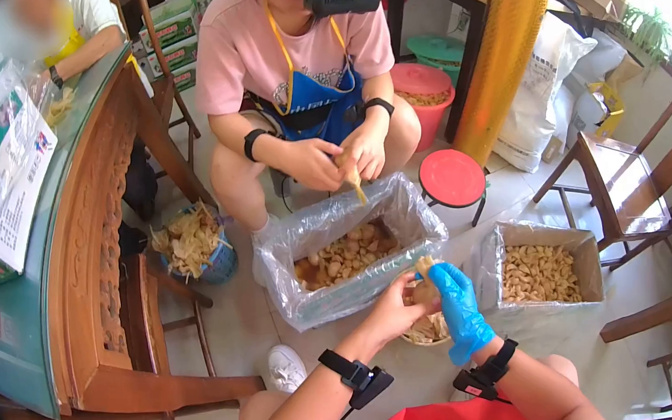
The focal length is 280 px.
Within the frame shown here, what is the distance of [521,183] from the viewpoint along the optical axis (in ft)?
3.370

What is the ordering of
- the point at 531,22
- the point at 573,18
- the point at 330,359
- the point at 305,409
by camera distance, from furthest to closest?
the point at 573,18 → the point at 531,22 → the point at 330,359 → the point at 305,409

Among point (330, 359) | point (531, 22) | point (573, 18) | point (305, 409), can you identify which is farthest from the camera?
point (573, 18)

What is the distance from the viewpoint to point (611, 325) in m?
0.617

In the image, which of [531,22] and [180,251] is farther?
[180,251]

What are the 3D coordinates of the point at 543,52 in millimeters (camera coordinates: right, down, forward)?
(696, -528, 652)

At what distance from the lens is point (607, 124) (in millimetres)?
842

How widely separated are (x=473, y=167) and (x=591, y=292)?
571 millimetres

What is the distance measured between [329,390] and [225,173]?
0.496 meters

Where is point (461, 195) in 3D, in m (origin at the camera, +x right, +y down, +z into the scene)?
(0.386, -0.041, 0.810)

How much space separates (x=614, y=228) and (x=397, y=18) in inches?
51.29

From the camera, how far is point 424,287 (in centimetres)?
40.6

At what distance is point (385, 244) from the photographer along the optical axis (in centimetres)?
91.6

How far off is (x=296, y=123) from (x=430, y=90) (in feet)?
1.824

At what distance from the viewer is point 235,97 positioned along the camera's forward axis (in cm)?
57.0

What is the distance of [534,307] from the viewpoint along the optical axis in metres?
0.541

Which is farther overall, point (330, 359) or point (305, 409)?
point (330, 359)

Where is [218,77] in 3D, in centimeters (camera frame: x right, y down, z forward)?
(-25.6, -27.1, 51.4)

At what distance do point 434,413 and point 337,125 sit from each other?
777mm

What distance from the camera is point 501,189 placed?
1.029 meters

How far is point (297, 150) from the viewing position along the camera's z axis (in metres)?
0.512

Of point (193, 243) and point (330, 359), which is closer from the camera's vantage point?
point (330, 359)

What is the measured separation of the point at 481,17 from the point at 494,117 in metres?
0.367
